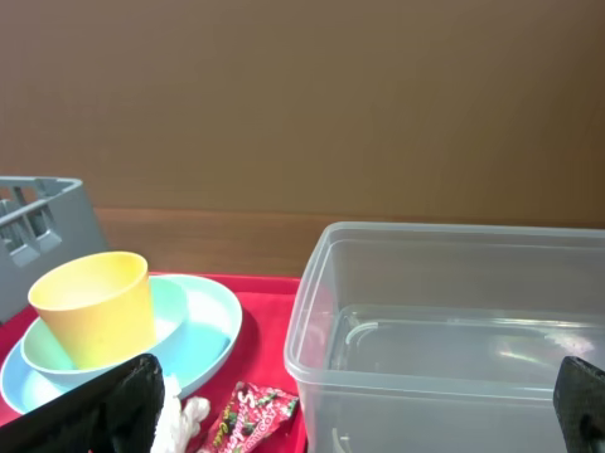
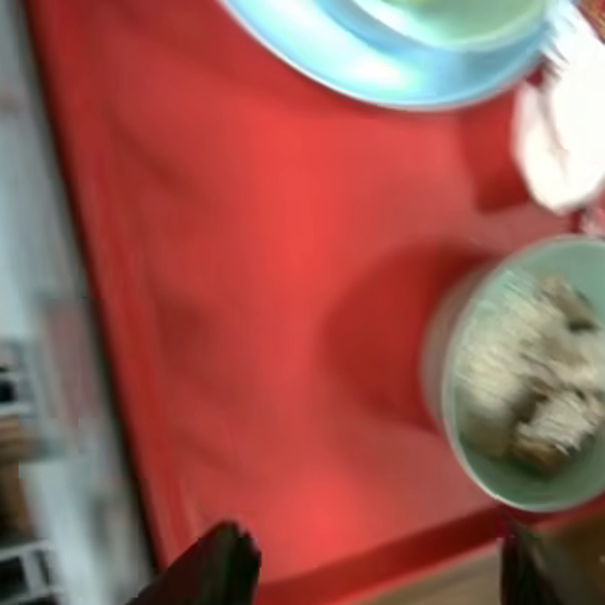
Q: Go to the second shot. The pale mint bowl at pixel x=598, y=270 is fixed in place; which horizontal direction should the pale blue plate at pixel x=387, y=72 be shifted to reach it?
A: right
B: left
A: A
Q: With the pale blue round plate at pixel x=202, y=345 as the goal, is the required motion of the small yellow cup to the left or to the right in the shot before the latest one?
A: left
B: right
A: B
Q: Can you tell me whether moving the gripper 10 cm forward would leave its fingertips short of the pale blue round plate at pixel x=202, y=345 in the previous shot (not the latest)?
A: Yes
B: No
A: A
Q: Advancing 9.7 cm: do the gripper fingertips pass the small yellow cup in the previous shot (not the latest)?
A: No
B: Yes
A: A
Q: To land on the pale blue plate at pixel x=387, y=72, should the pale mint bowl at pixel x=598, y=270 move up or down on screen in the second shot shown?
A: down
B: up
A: B
